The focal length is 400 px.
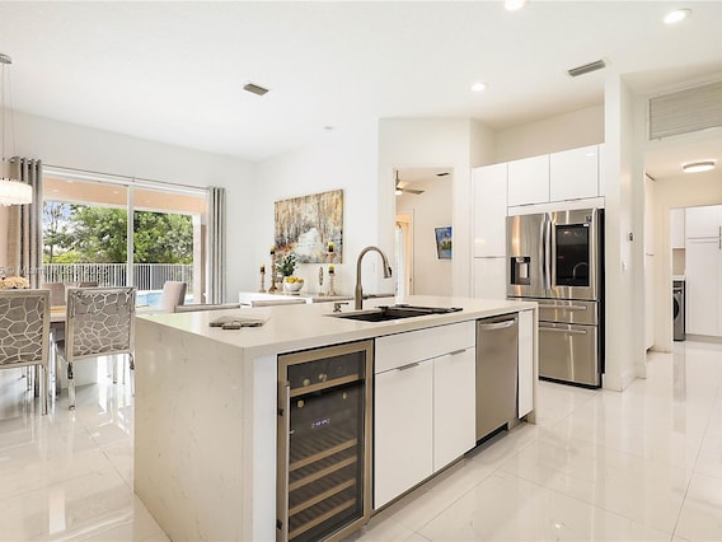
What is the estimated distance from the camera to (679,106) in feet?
13.0

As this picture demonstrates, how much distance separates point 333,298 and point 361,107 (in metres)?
2.25

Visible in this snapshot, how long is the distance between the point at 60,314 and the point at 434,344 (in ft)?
10.8

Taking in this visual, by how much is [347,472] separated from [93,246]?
5.45 metres

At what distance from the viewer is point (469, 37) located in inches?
125

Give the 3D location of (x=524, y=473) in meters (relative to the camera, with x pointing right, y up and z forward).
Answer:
(0.87, -1.08, 2.15)

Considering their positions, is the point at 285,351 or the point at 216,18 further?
the point at 216,18

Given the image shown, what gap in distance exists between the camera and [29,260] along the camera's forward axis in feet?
15.1

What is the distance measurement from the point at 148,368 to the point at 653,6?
3.87 meters

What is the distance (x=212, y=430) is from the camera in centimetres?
131

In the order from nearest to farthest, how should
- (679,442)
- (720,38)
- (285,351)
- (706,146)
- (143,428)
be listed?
(285,351)
(143,428)
(679,442)
(720,38)
(706,146)

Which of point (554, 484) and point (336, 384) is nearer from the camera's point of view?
point (336, 384)

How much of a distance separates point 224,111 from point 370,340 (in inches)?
161

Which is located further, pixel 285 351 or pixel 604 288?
pixel 604 288

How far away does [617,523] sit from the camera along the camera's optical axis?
1.73 m

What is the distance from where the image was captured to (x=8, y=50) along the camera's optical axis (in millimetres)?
3266

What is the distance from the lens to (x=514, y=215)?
173 inches

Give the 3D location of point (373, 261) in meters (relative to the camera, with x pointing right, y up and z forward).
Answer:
(0.15, 0.12, 5.07)

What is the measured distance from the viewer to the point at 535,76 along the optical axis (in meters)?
3.85

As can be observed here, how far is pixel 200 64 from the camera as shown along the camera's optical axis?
3.53 m

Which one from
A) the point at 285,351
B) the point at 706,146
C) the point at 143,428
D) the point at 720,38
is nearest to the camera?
the point at 285,351

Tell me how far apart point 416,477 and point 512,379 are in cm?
110

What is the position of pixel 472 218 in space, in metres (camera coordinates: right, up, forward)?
(1.33, 0.63, 4.82)
